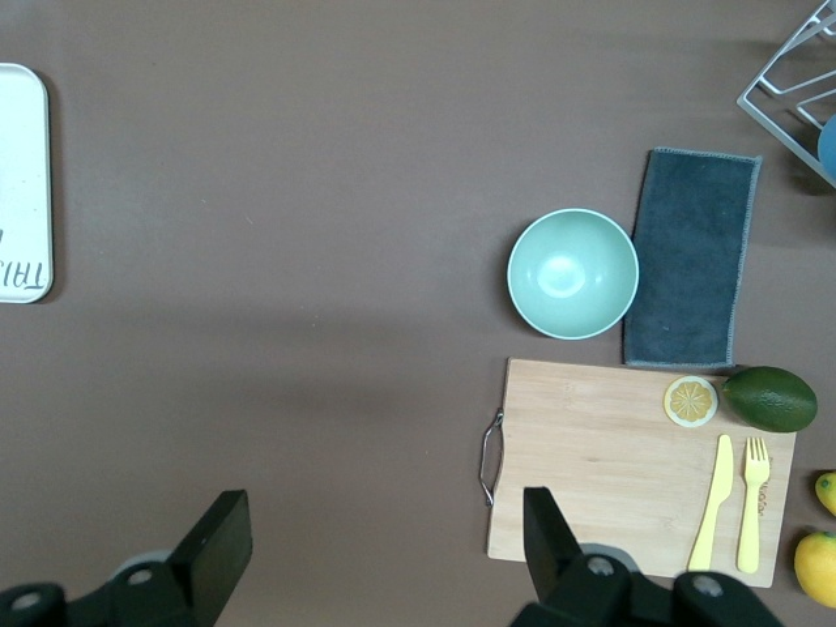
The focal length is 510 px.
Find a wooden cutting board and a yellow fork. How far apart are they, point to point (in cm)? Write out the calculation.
Wooden cutting board: at (591, 436), depth ≈ 56.9 cm
Yellow fork: at (755, 473), depth ≈ 56.5 cm
Offset in the image plane ≈ 19.0 cm
Depth offset = 56.9 - 56.5 = 0.4 cm
Straight-line distance = √(offset in the image plane² + depth offset²) = √(19.0² + 0.4²) = 19.0 cm
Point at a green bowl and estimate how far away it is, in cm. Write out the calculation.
Pixel: (572, 267)
Edge pixels: (507, 273), (638, 273)
Size in the image = 638 - 507 = 131 px
True size ≈ 13.3 cm
Depth = focal length · true size / size in the image = 510 · 13.3 / 131 = 51.8 cm
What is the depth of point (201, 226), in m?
0.573
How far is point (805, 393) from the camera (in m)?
0.498
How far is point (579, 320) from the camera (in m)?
0.540
